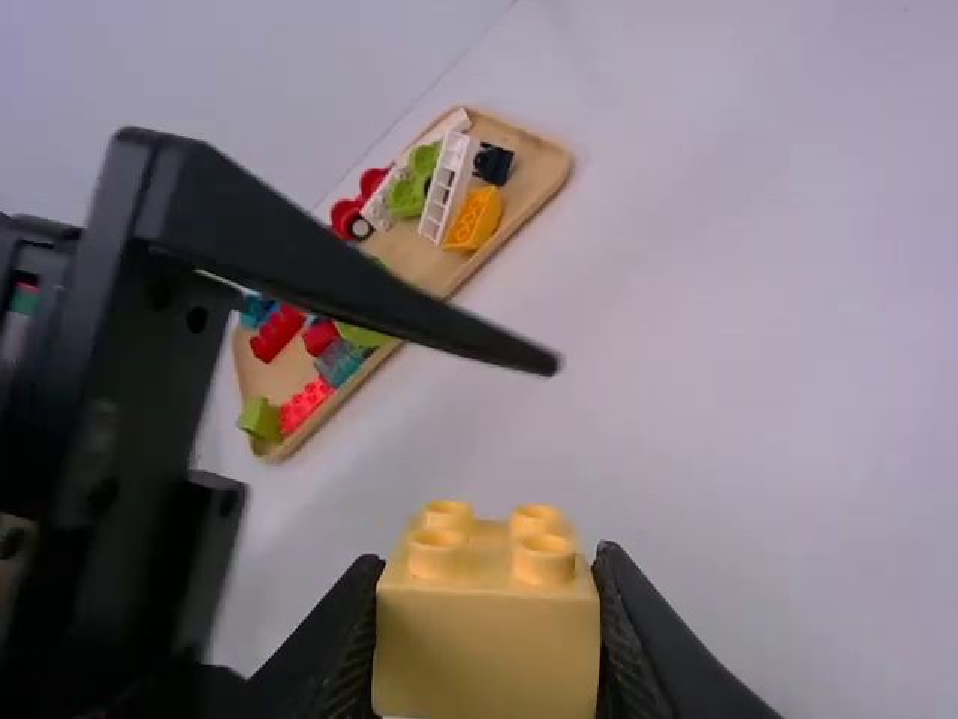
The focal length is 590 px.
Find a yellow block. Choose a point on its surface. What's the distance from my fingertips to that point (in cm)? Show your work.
Where the fingertips would meet: at (485, 581), depth ≈ 9.5 cm
Yellow block: at (487, 605), depth ≈ 8.0 cm
Ahead = object depth - fingertip depth = 8.0 - 9.5 = -1.5 cm
Right of the fingertips ≈ 0.0 cm
Down from the fingertips ≈ -0.2 cm
Distance = sqrt(ahead^2 + right^2 + down^2) = sqrt((-1.5)^2 + 0.0^2 + (-0.2)^2) = 1.5 cm
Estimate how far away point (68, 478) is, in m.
0.100
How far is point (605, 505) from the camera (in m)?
0.310
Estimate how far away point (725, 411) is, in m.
0.299
